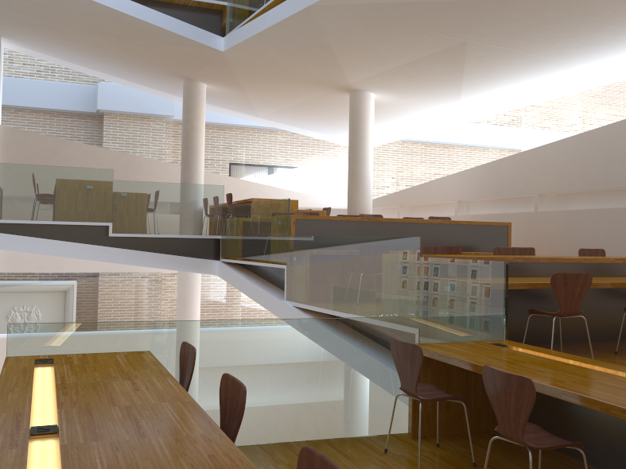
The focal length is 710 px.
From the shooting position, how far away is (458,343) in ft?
15.3

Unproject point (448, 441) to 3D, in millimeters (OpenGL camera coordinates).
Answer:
(865, -1323, -4504)

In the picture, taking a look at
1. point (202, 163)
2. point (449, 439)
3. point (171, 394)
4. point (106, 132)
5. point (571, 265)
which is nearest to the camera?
point (171, 394)

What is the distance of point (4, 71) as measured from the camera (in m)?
14.1

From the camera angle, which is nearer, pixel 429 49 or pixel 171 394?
pixel 171 394

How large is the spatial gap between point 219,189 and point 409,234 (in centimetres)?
324

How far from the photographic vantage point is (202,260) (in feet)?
35.1

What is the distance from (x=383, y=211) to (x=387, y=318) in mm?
10959

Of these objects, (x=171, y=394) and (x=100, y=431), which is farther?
(x=171, y=394)

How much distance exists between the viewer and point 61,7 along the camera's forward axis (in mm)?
10830

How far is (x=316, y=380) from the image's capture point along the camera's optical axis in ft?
14.8

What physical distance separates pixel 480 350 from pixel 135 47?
30.7ft

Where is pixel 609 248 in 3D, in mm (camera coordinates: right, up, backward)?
(3789, -179, -8855)

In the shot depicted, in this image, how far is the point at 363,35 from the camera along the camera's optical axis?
8.78 m

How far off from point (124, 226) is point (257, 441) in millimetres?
6488

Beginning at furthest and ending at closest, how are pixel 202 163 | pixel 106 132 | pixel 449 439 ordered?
pixel 106 132, pixel 202 163, pixel 449 439

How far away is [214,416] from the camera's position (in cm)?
432

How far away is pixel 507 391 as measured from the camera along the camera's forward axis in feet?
10.3

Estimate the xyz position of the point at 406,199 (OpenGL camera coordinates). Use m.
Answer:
(1.88, 0.69, -14.03)

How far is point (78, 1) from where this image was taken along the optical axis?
10374mm

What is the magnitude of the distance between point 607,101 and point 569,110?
73cm

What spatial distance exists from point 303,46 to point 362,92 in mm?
2381
